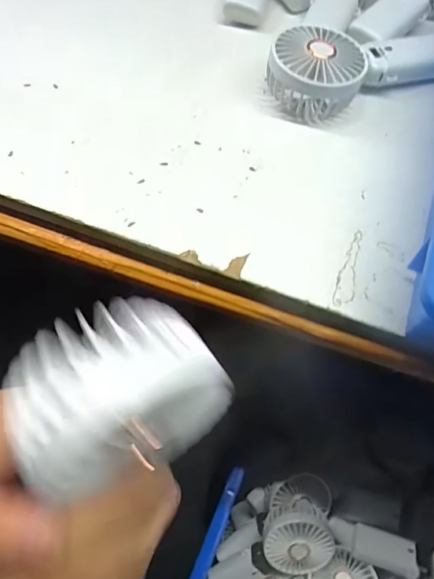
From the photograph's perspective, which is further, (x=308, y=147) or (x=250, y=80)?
(x=250, y=80)

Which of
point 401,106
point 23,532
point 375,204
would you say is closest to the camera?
point 23,532

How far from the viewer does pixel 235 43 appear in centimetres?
48.6

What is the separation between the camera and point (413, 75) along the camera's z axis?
0.435 m

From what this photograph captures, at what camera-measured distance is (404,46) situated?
1.429 ft

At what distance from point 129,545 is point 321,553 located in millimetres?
463

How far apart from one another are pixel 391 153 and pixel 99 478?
1.207 ft

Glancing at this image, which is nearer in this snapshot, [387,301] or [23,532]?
[23,532]

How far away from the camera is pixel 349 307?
0.331 metres

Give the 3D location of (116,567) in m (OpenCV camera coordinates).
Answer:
(-0.048, 0.134, 0.220)

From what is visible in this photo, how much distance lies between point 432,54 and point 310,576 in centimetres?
65.1

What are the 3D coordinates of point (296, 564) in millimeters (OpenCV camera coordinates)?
(103, 358, 590)

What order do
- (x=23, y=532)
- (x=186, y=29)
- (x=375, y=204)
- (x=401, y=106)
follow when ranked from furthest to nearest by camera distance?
(x=186, y=29) > (x=401, y=106) > (x=375, y=204) > (x=23, y=532)

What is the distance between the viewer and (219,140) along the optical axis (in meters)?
0.404

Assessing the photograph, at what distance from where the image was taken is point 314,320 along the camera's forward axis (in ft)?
1.126

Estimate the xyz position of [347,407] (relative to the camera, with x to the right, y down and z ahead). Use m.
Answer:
(0.208, 0.189, 0.715)

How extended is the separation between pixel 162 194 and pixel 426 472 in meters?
0.631

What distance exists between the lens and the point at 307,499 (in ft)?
2.064

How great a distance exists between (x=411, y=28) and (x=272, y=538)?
2.073 ft

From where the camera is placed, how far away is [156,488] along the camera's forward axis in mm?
236

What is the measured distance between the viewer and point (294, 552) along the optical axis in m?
0.585

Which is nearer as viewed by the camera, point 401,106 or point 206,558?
point 401,106

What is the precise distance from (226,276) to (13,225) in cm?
19.3
